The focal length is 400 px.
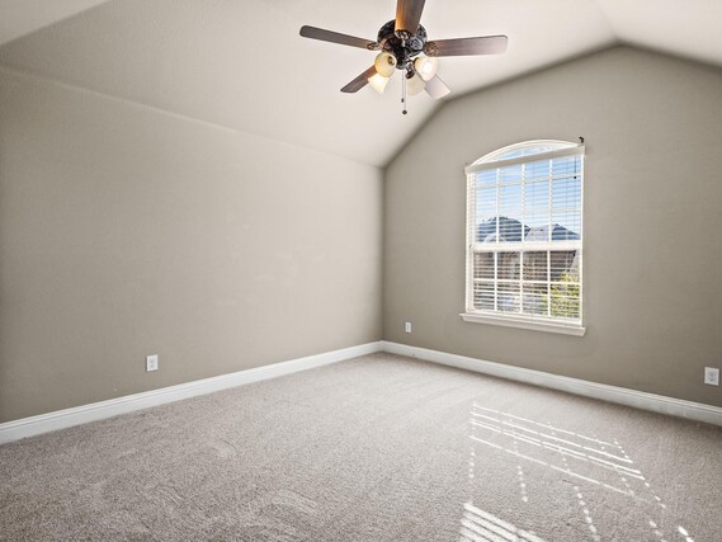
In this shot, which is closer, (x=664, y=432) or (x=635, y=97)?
(x=664, y=432)

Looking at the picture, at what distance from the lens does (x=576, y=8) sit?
281 cm

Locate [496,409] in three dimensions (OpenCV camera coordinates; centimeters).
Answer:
(107, 108, 310)

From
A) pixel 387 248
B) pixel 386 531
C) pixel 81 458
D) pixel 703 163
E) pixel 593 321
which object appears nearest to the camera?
pixel 386 531

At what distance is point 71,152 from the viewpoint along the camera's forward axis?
281 cm

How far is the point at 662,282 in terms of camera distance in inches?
117

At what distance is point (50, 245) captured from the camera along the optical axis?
2.74 m

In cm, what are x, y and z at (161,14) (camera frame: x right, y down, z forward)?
(-125, -162, 258)

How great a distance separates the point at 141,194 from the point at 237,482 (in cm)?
223

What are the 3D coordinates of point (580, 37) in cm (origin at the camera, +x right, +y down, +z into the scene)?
(175, -186, 312)

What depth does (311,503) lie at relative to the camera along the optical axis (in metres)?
1.90

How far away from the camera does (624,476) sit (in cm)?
210

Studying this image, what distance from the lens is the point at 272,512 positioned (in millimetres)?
1837

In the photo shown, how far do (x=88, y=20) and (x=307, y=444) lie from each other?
114 inches

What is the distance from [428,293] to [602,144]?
7.37 ft

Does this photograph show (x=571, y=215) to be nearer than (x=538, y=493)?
No

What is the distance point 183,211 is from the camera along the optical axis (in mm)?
3363

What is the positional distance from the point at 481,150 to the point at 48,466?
4.19 m

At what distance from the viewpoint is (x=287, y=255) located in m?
4.11

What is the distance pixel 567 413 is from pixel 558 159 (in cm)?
218

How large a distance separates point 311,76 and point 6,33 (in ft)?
6.33

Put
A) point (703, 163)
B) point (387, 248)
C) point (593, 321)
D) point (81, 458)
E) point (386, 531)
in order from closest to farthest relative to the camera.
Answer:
point (386, 531)
point (81, 458)
point (703, 163)
point (593, 321)
point (387, 248)
